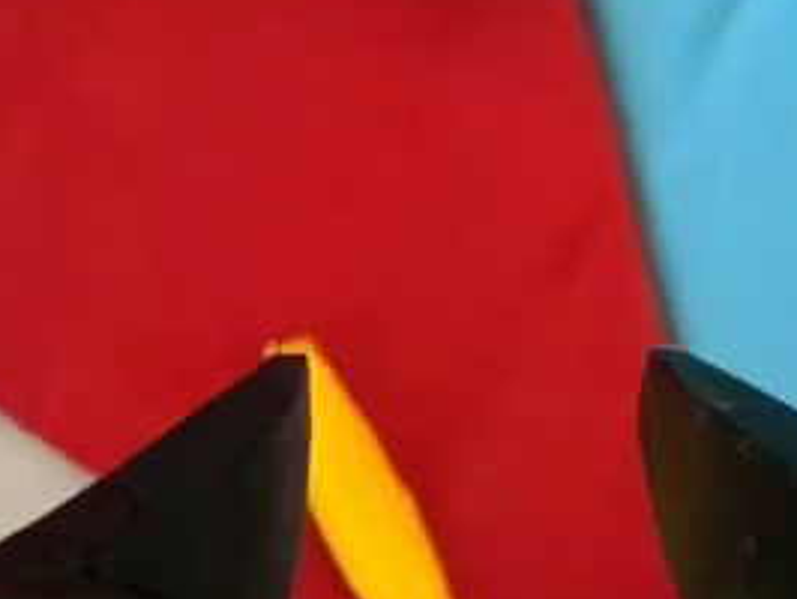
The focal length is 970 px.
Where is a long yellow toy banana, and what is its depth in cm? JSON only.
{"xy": [364, 507], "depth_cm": 17.5}
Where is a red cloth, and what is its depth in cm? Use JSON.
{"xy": [76, 16], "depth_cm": 19.9}
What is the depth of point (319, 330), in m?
0.19
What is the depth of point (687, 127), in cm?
21.1
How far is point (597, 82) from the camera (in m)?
0.21
